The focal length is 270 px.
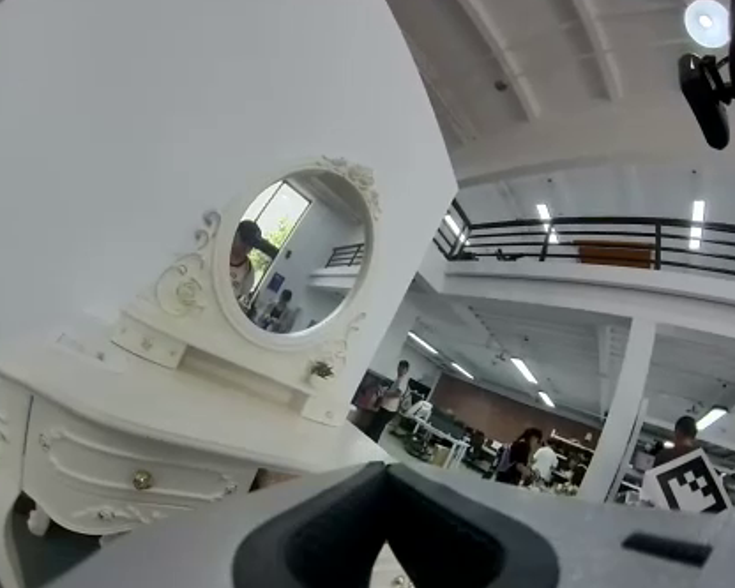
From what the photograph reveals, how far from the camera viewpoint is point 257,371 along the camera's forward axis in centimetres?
67.8

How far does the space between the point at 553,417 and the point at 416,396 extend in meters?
3.31

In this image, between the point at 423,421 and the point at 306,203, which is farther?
the point at 423,421

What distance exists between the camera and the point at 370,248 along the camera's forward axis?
1.00 metres

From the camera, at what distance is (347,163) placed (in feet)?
2.92

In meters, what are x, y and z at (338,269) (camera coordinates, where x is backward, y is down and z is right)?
(-0.969, -0.091, -0.106)

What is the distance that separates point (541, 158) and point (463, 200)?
1801mm

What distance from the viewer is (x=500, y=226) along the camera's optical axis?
3.67 metres

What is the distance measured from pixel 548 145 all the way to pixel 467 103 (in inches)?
66.76

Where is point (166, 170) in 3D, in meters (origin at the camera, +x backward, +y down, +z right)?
(-0.592, -0.336, -0.519)

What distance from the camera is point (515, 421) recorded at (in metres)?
4.99

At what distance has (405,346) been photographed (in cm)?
495.9

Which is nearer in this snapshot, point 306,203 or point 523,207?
point 306,203

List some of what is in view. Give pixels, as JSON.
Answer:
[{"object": "small knob", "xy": [140, 477]}, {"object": "oval mirror", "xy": [290, 251]}]

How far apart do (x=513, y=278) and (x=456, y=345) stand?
2372 mm

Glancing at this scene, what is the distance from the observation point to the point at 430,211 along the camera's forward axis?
120.6cm

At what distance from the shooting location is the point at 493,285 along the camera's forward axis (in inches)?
118.79

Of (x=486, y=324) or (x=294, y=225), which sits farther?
(x=486, y=324)
